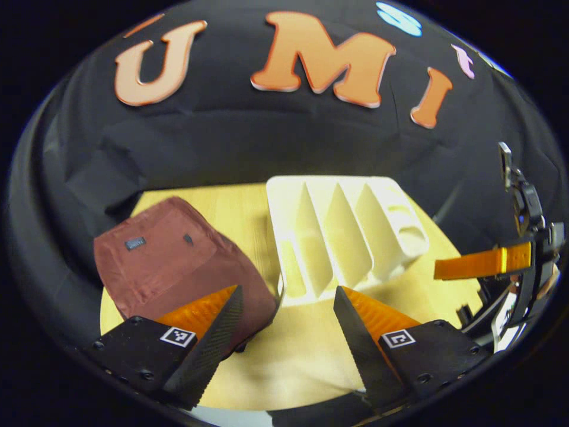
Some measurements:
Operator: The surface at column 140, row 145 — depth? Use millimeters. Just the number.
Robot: 433
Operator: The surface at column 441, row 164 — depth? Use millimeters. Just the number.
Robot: 659
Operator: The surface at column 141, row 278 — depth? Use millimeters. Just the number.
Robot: 272
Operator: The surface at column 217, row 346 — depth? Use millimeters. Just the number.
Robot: 74
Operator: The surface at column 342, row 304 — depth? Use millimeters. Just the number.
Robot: 116
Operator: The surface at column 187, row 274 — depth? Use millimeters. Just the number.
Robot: 310
